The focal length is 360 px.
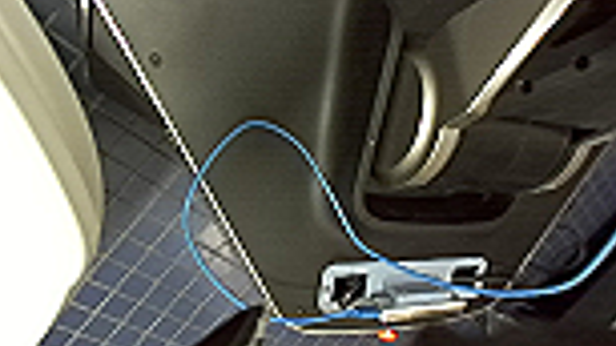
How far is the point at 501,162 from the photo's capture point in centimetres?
29.8

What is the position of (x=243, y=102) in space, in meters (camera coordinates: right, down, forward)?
(-0.054, -0.059, 0.303)

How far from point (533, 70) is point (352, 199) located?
17.2 cm

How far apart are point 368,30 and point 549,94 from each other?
146 millimetres

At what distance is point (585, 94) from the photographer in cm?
23.1

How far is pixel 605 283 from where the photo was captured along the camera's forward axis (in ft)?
3.258

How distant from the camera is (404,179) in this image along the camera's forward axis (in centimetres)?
29.8

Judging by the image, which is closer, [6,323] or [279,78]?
[6,323]

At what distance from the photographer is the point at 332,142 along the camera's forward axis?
1.088 ft

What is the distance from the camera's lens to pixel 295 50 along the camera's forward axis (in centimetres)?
30.9

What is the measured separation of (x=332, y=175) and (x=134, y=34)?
0.643 ft

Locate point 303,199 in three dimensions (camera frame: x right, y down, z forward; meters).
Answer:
(-0.004, 0.025, 0.342)

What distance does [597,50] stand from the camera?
196 millimetres

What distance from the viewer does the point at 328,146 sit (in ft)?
1.093

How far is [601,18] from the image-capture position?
21.3 cm

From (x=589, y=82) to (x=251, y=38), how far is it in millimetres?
236

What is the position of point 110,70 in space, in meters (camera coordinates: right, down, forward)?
(-0.157, -0.082, 0.289)

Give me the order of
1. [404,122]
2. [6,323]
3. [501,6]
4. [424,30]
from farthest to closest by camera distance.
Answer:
[424,30], [404,122], [501,6], [6,323]

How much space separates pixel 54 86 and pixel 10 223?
69mm

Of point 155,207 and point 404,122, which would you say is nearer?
point 404,122

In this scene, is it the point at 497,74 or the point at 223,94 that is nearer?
the point at 497,74

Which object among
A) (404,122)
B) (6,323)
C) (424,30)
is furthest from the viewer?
(424,30)

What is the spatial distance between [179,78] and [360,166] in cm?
16.6
